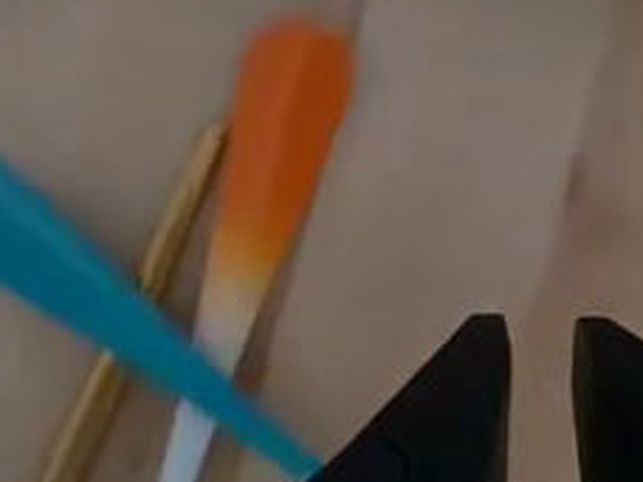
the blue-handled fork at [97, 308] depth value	16.2 centimetres.
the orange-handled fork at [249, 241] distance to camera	16.9 centimetres.
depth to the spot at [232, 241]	16.9 centimetres.
